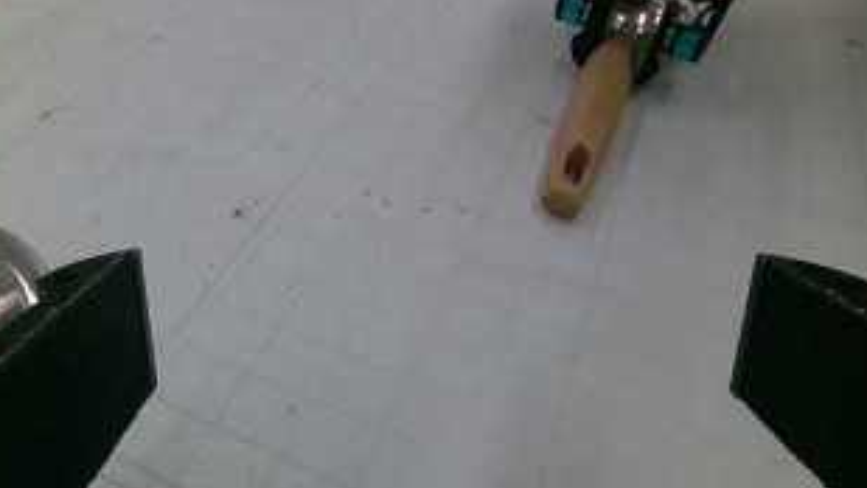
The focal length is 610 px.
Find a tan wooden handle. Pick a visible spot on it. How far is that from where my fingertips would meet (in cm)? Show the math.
Where the fingertips would meet: at (433, 281), depth ≈ 11.4 cm
Tan wooden handle: at (590, 122), depth ≈ 25.7 cm
Forward = object depth - fingertip depth = 25.7 - 11.4 = 14.3 cm
Right of the fingertips ≈ 7.9 cm
Down from the fingertips ≈ -5.8 cm
Straight-line distance = √(forward² + right² + down²) = √(14.3² + 7.9² + (-5.8)²) = 17.3 cm
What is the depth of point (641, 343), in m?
0.20
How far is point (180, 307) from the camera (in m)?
0.21
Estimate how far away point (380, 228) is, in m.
0.24
